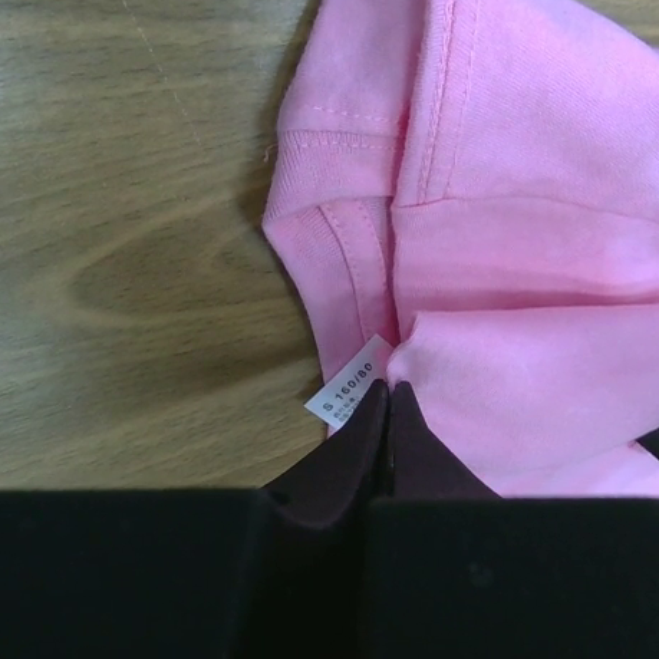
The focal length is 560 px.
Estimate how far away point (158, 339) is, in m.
0.140
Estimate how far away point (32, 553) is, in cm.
3.2
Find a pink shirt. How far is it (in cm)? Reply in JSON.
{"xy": [569, 257], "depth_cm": 17.5}
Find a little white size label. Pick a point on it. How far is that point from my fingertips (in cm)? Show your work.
Where the fingertips would meet: at (390, 392), depth ≈ 14.9 cm
Little white size label: at (346, 386), depth ≈ 16.6 cm
Forward = object depth - fingertip depth = 16.6 - 14.9 = 1.7 cm
Right of the fingertips ≈ -1.4 cm
Down from the fingertips ≈ 0.1 cm
Total distance = √(forward² + right² + down²) = √(1.7² + (-1.4)² + 0.1²) = 2.2 cm
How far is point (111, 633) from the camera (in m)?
0.029
